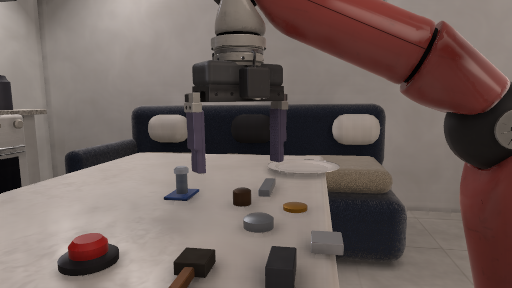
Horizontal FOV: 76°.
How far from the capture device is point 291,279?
39.7 centimetres

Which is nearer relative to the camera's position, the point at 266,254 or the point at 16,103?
the point at 266,254

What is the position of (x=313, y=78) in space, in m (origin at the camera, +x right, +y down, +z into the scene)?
(0.527, -0.600, 3.027)

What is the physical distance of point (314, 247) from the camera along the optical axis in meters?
0.496

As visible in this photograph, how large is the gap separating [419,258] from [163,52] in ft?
9.154

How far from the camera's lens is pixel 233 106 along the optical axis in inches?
112.49

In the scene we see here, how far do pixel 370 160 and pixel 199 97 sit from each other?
7.123ft

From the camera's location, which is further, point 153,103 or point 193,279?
point 153,103

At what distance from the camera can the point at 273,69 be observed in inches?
16.64

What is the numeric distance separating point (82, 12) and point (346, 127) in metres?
2.854

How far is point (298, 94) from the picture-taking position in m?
3.069

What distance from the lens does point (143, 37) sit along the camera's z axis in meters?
3.267

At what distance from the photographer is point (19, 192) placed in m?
0.859

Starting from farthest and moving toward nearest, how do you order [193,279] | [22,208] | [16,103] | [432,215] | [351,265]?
1. [16,103]
2. [432,215]
3. [351,265]
4. [22,208]
5. [193,279]

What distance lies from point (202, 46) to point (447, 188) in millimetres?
2599

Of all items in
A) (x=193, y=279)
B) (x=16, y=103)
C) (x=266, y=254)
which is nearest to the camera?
(x=193, y=279)

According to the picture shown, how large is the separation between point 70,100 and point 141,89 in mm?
828

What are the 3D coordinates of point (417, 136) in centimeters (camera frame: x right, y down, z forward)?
(143.3, -6.7, 293.1)

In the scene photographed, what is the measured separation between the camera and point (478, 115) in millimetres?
345

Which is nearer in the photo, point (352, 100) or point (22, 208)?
point (22, 208)

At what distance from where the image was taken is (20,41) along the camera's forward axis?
3238mm

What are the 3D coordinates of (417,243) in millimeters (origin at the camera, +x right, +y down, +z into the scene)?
(1141, 703, 2333)

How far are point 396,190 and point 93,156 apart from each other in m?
2.574
